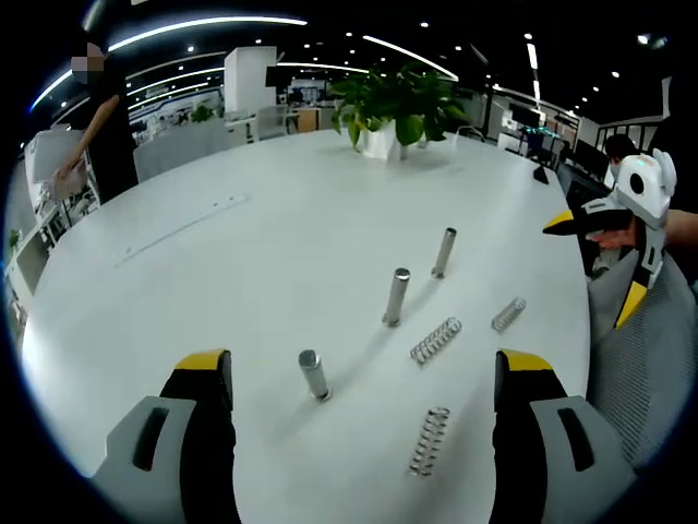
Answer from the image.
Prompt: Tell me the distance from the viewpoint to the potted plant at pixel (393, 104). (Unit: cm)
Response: 47 centimetres

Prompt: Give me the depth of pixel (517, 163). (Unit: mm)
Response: 968 millimetres

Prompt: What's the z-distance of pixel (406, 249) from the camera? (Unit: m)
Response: 0.29 metres

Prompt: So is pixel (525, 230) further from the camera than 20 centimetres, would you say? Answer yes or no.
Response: yes

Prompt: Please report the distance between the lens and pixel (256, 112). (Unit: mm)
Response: 2486 millimetres

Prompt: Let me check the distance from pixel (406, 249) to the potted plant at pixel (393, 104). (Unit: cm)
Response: 41 centimetres

